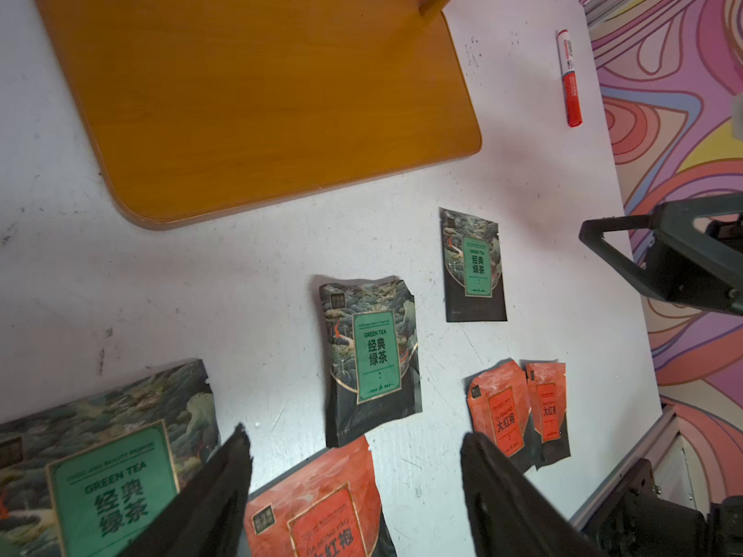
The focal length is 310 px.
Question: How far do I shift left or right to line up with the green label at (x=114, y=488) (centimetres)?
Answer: left by 9.6

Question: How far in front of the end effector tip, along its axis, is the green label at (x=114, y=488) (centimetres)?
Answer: 1.1

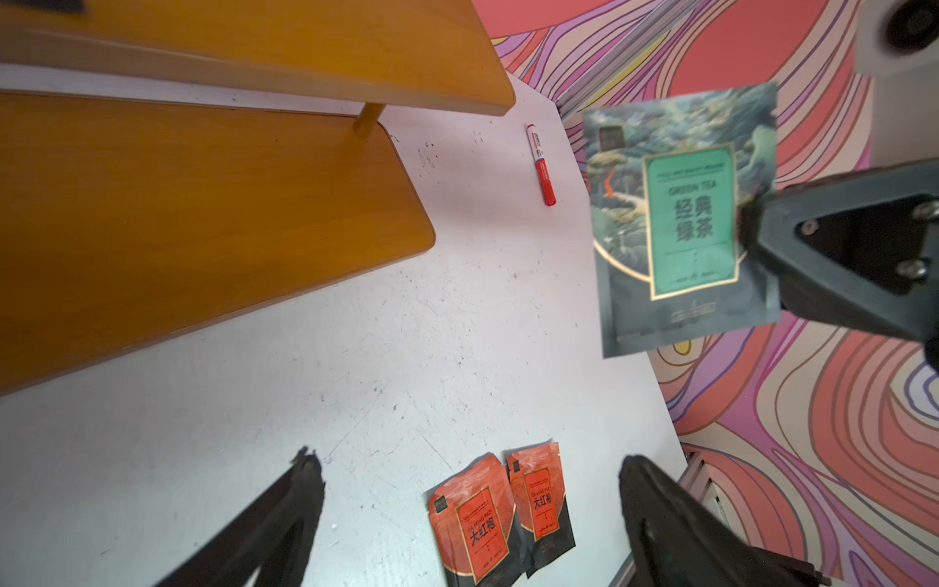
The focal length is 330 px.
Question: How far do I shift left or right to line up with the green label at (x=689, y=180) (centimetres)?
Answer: right by 8.0

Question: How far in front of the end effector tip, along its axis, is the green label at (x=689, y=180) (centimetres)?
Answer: 6.2

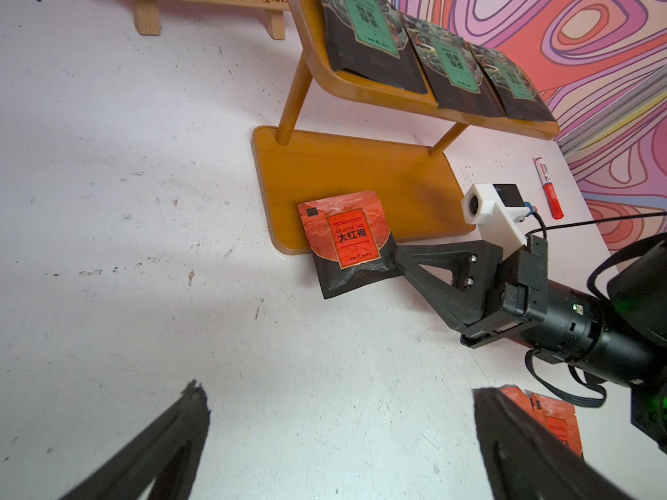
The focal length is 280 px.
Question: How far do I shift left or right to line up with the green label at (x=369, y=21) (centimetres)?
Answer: right by 1.8

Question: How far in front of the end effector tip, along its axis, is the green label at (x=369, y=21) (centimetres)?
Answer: 15.5

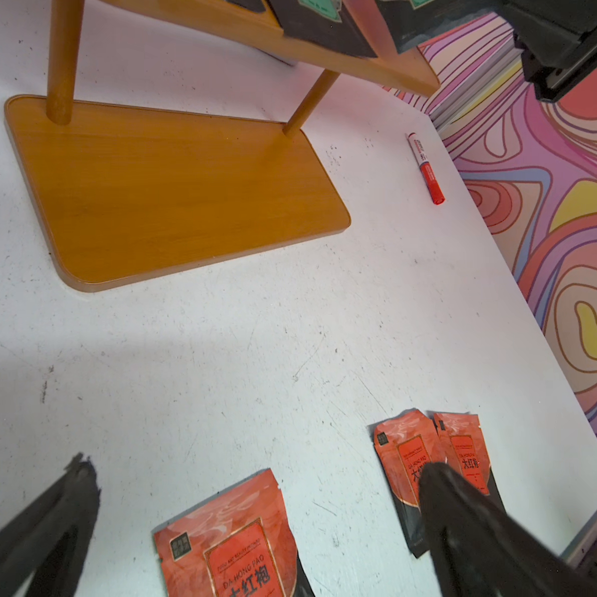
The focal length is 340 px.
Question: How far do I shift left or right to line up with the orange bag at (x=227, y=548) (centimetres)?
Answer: left by 1.7

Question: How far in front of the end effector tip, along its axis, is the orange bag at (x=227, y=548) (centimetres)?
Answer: 4.2

